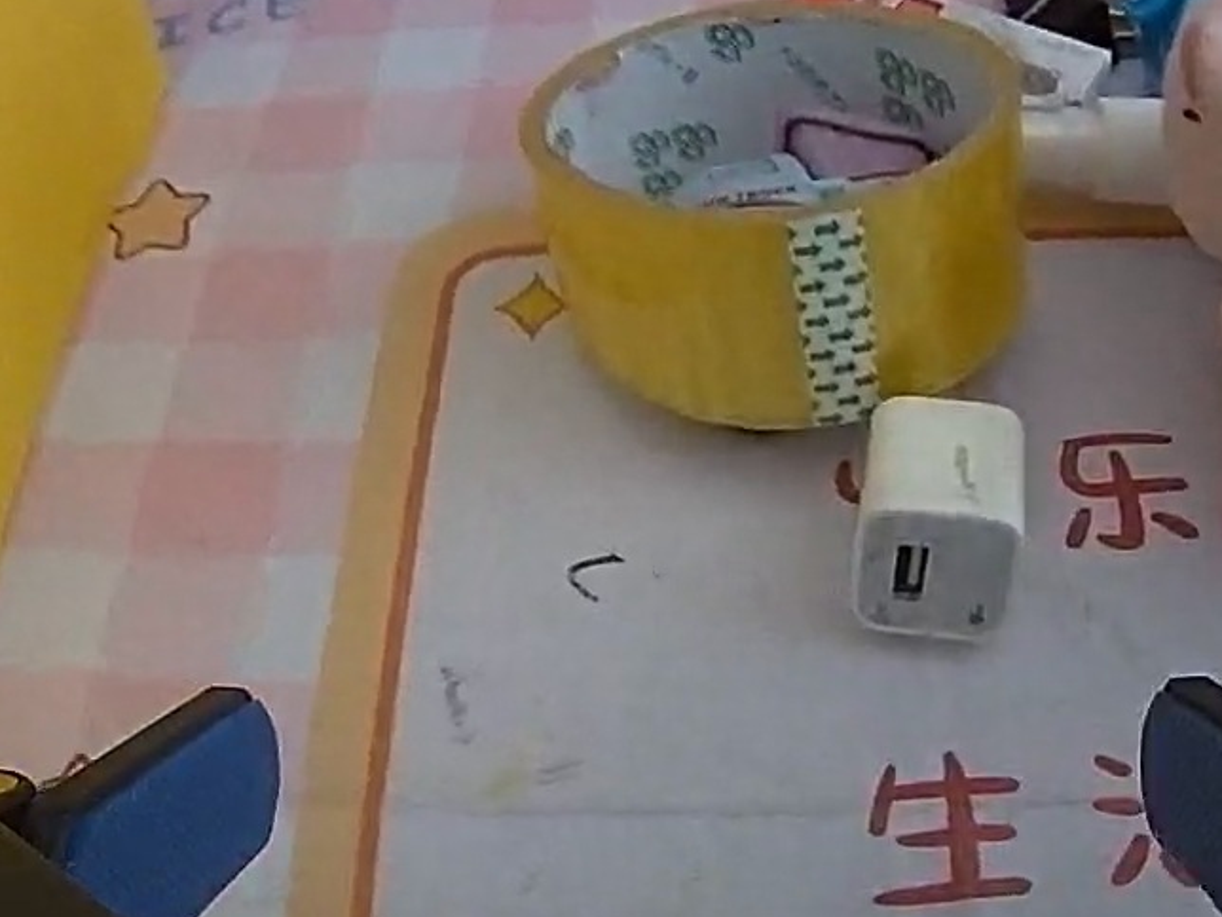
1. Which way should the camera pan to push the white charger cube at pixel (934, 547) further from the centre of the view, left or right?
left
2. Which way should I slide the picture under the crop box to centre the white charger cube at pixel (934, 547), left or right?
left
